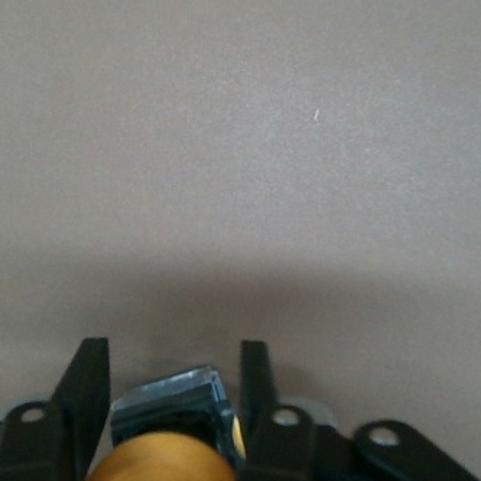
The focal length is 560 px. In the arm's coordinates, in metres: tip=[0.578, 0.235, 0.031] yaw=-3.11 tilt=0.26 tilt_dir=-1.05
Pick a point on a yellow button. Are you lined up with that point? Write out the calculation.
Yellow button: pixel (161, 480)
Where the gripper would land: (196, 348)
Offset right in the picture ≈ 0.002 m
Offset up in the picture ≈ -0.015 m
Picture right, in the arm's axes = (cos(yaw), sin(yaw)) = (cos(-3.11), sin(-3.11)) = (-1.000, -0.032)
Picture up, in the arm's axes = (-sin(yaw), cos(yaw)) = (0.032, -1.000)
Move = offset right · picture right + offset up · picture up = 0.002 · (-1.000, -0.032) + (-0.015) · (0.032, -1.000) = (-0.002, 0.015) m
Goal = tip + move = (0.578, 0.235) + (-0.002, 0.015) = (0.576, 0.250) m
Distance to move = √((-0.002)² + 0.015²) = 0.015 m
Lined up (within 0.02 m)? 0.015 < 0.02, so yes
